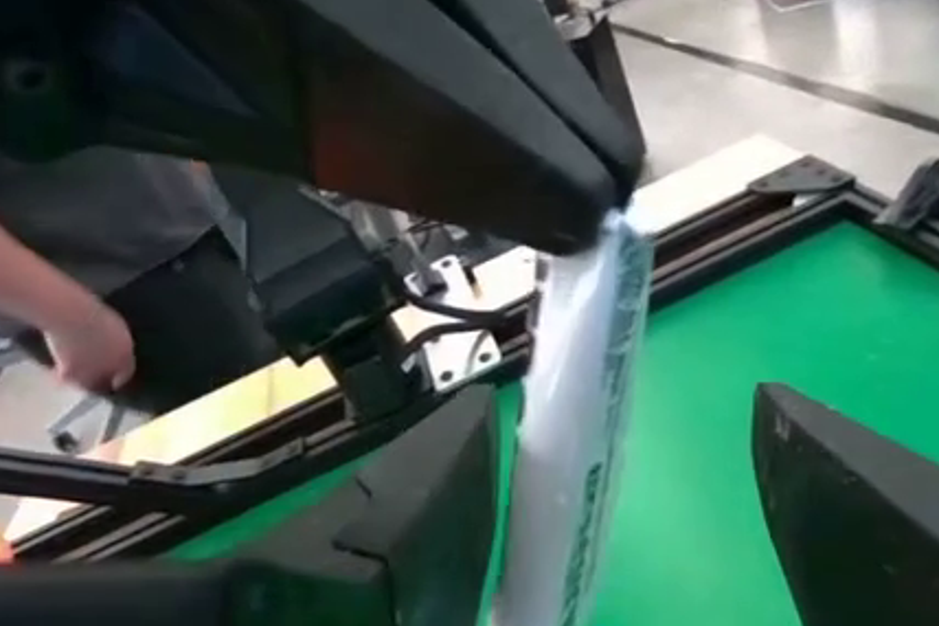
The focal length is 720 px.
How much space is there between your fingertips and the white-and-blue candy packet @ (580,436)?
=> Approximately 0.9in.
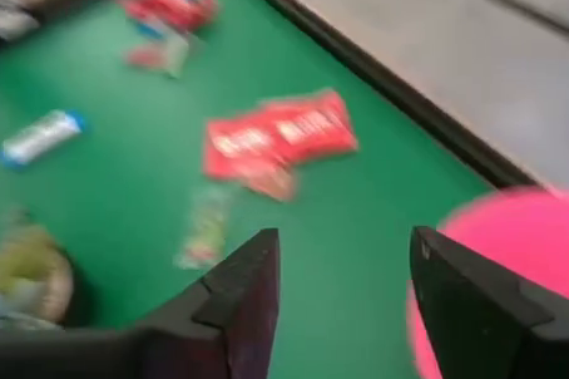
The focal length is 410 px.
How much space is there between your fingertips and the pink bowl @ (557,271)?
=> Approximately 7.5in.
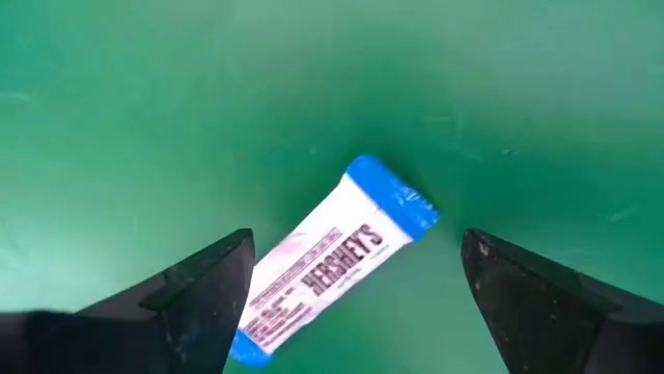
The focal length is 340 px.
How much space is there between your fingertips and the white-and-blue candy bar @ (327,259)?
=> Approximately 0.5in.
